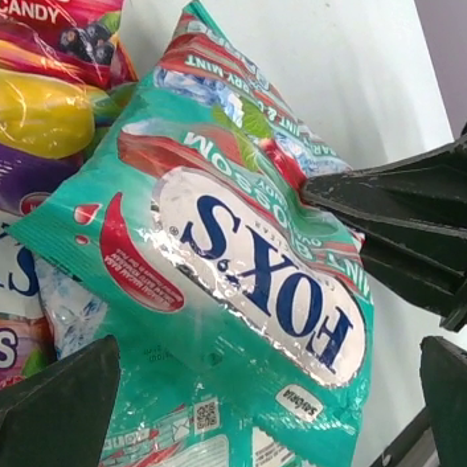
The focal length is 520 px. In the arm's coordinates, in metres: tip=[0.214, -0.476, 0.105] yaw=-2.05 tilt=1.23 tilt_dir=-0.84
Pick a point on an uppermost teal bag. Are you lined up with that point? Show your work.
Uppermost teal bag: at (184, 225)
Spot straight below the gripper: (224, 355)
Offset right in the picture: about -0.018 m
Offset up in the picture: about 0.038 m
Picture right, in the arm's axes = (cos(yaw), sin(yaw)) = (cos(-2.05), sin(-2.05)) = (-0.461, -0.887)
Picture up, in the arm's axes = (-sin(yaw), cos(yaw)) = (0.887, -0.461)
Move = offset right * picture right + offset up * picture up = -0.018 * (-0.461, -0.887) + 0.038 * (0.887, -0.461) = (0.042, -0.002) m
Target = tip + move = (0.214, -0.476) + (0.042, -0.002) = (0.256, -0.478) m
Length of the move = sqrt(0.042^2 + (-0.002)^2) = 0.042 m
Lined up (within 0.02 m)? 0.042 >= 0.02, so no
